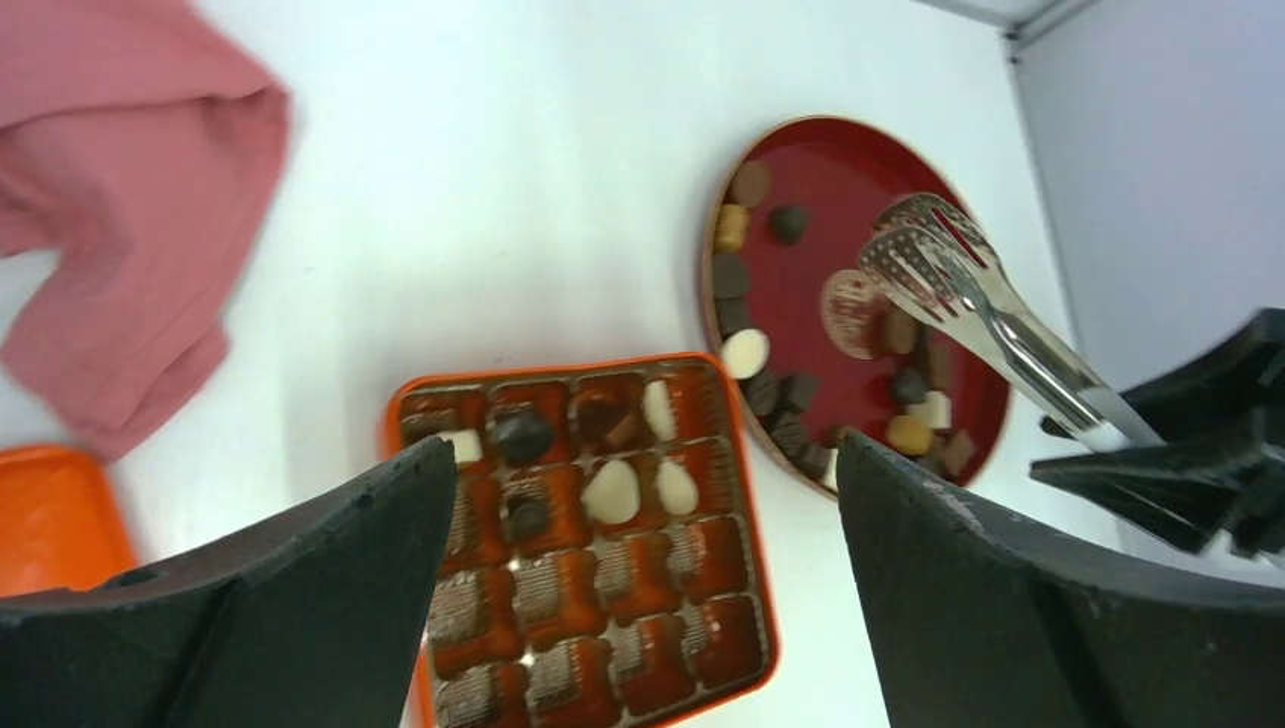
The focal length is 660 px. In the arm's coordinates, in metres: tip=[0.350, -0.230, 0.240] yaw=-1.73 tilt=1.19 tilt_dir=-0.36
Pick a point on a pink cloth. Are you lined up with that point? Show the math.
Pink cloth: at (144, 117)
Spot straight below the gripper: (457, 503)
Gap right in the picture ~ -0.150 m
Gap up in the picture ~ 0.152 m
Picture right, in the arm's axes = (cos(yaw), sin(yaw)) = (cos(-1.73), sin(-1.73)) = (-0.159, -0.987)
Picture up, in the arm's axes = (-sin(yaw), cos(yaw)) = (0.987, -0.159)
Move = gap right * picture right + gap up * picture up = -0.150 * (-0.159, -0.987) + 0.152 * (0.987, -0.159) = (0.174, 0.124) m
New position = tip + move = (0.350, -0.230) + (0.174, 0.124) = (0.524, -0.106) m
Length of the move = sqrt(0.174**2 + 0.124**2) = 0.214 m
Lined up (within 0.02 m)? 0.214 >= 0.02, so no
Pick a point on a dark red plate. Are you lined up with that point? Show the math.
Dark red plate: at (841, 166)
Spot straight below the gripper: (457, 503)
Gap right in the picture ~ 0.281 m
Gap up in the picture ~ 0.270 m
Picture right, in the arm's axes = (cos(yaw), sin(yaw)) = (cos(-1.73), sin(-1.73)) = (-0.159, -0.987)
Picture up, in the arm's axes = (-sin(yaw), cos(yaw)) = (0.987, -0.159)
Move = gap right * picture right + gap up * picture up = 0.281 * (-0.159, -0.987) + 0.270 * (0.987, -0.159) = (0.222, -0.320) m
New position = tip + move = (0.350, -0.230) + (0.222, -0.320) = (0.572, -0.550) m
Length of the move = sqrt(0.222**2 + (-0.320)**2) = 0.389 m
Lined up (within 0.02 m)? 0.389 >= 0.02, so no
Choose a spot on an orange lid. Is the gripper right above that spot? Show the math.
Orange lid: at (64, 542)
Spot straight below the gripper: (457, 503)
Gap right in the picture ~ -0.159 m
Gap up in the picture ~ -0.020 m
Picture right, in the arm's axes = (cos(yaw), sin(yaw)) = (cos(-1.73), sin(-1.73)) = (-0.159, -0.987)
Picture up, in the arm's axes = (-sin(yaw), cos(yaw)) = (0.987, -0.159)
Move = gap right * picture right + gap up * picture up = -0.159 * (-0.159, -0.987) + (-0.020) * (0.987, -0.159) = (0.006, 0.160) m
New position = tip + move = (0.350, -0.230) + (0.006, 0.160) = (0.356, -0.070) m
Length of the move = sqrt(0.006**2 + 0.160**2) = 0.160 m
Lined up (within 0.02 m)? 0.160 >= 0.02, so no
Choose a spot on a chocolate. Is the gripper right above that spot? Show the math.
Chocolate: at (787, 219)
Spot straight below the gripper: (457, 503)
Gap right in the picture ~ 0.212 m
Gap up in the picture ~ 0.201 m
Picture right, in the arm's axes = (cos(yaw), sin(yaw)) = (cos(-1.73), sin(-1.73)) = (-0.159, -0.987)
Picture up, in the arm's axes = (-sin(yaw), cos(yaw)) = (0.987, -0.159)
Move = gap right * picture right + gap up * picture up = 0.212 * (-0.159, -0.987) + 0.201 * (0.987, -0.159) = (0.165, -0.241) m
New position = tip + move = (0.350, -0.230) + (0.165, -0.241) = (0.515, -0.471) m
Length of the move = sqrt(0.165**2 + (-0.241)**2) = 0.292 m
Lined up (within 0.02 m)? 0.292 >= 0.02, so no
